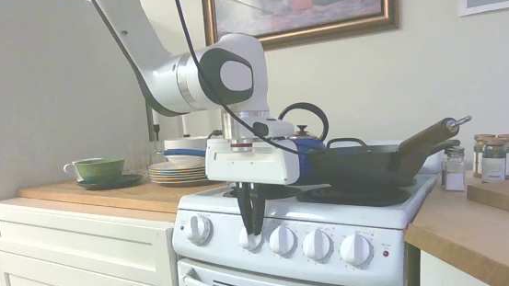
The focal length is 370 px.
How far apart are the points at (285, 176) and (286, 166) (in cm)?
1.6
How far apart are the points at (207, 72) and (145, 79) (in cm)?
12.6
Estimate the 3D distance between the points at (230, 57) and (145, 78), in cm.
14.7
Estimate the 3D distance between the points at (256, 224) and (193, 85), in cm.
27.0
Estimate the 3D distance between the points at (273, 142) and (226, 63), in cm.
14.1
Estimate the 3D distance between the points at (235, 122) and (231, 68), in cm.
10.0
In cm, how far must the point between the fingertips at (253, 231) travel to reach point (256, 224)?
2.0
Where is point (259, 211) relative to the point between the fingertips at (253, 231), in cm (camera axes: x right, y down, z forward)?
1.2, -3.9, -1.4
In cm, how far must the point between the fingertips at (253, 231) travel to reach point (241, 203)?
5.6
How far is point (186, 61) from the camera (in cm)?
54.0
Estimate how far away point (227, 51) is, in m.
0.551
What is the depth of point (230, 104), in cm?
56.9
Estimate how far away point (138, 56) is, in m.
0.564
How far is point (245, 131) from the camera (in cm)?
61.1
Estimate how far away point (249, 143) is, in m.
0.631
